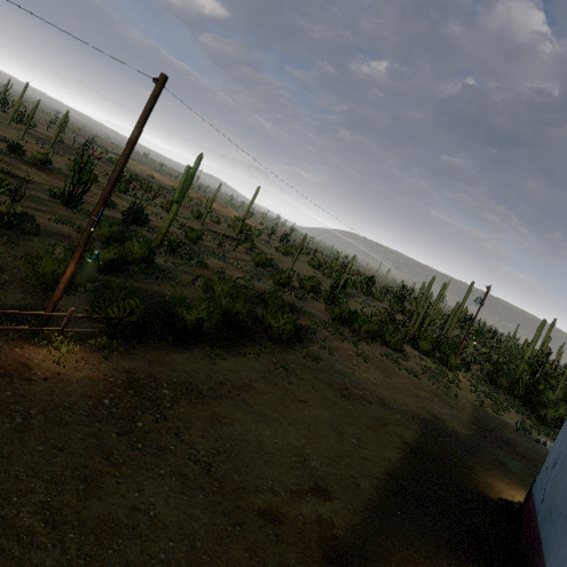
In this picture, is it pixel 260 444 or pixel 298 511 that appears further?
pixel 260 444

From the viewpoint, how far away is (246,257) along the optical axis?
54373 millimetres

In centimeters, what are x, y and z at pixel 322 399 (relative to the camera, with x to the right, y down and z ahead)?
(157, 420, 1636)

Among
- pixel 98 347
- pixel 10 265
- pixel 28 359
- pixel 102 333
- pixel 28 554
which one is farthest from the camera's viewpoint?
pixel 10 265

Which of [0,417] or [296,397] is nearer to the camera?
[0,417]

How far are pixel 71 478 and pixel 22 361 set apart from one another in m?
4.09

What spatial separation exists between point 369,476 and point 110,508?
704 cm

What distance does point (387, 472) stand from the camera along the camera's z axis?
42.3 feet

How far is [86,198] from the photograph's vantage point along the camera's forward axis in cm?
4365

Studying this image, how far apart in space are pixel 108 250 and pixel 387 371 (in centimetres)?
1647

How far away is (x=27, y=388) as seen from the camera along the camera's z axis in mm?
10126

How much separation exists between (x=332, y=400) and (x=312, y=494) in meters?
6.38

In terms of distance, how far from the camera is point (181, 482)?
903 cm

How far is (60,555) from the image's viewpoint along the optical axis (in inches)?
265

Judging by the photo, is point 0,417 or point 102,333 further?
point 102,333

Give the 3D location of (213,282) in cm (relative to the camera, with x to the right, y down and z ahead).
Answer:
(-357, -14, 2369)

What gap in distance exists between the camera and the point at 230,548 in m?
7.99

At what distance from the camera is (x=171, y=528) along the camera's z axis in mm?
7898

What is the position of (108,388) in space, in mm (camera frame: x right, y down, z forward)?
(-4047, 2423, 11267)

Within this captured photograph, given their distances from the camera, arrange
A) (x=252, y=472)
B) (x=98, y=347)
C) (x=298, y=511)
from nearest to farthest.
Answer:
(x=298, y=511) → (x=252, y=472) → (x=98, y=347)

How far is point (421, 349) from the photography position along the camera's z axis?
35.6 m

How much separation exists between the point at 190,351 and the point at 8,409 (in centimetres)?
694

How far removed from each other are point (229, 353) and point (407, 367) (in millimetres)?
16498
